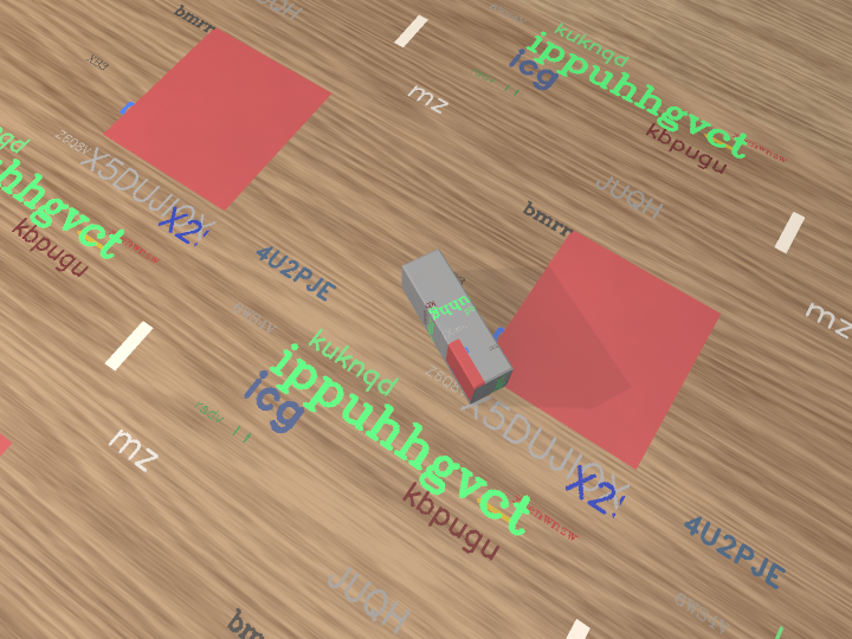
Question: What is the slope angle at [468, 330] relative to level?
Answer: 0°.

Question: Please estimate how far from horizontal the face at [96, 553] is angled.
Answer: 0°.

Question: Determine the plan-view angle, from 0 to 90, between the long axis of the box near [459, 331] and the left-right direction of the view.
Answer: 62°.

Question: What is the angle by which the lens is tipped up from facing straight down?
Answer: 23°.

